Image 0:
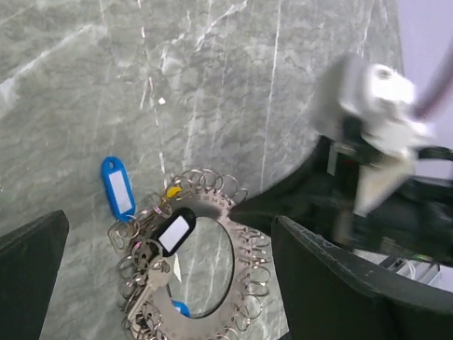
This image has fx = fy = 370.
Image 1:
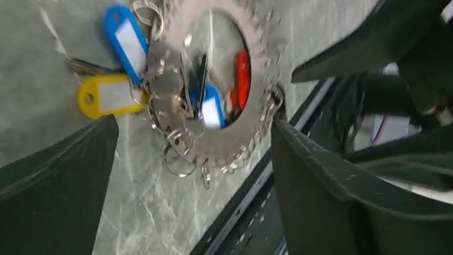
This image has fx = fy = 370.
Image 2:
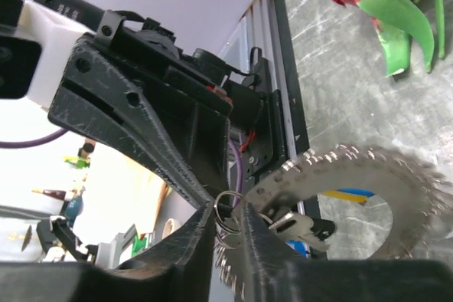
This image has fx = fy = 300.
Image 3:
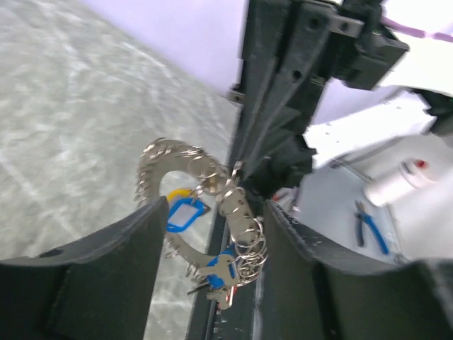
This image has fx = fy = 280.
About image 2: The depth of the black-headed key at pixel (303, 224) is 0.172 meters.
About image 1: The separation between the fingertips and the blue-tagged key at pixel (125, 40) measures 0.073 meters.
